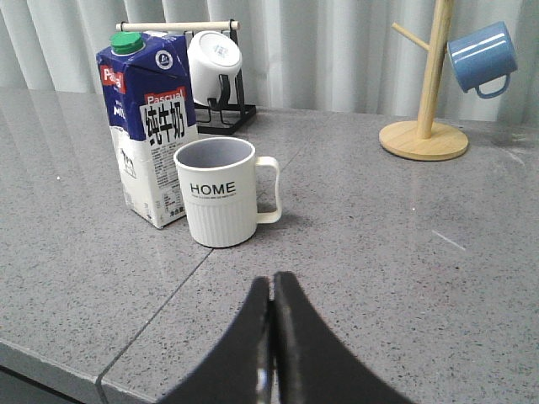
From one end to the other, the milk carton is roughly 21 cm.
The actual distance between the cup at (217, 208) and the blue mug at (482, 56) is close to 39 cm.
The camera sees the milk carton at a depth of 39 cm.
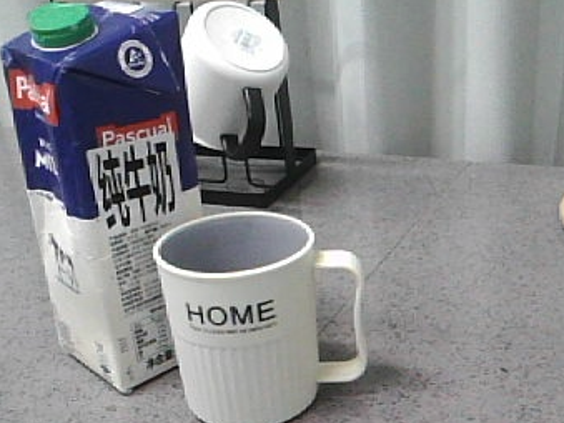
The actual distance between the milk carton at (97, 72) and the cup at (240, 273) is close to 12 cm.
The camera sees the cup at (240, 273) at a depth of 39 cm.
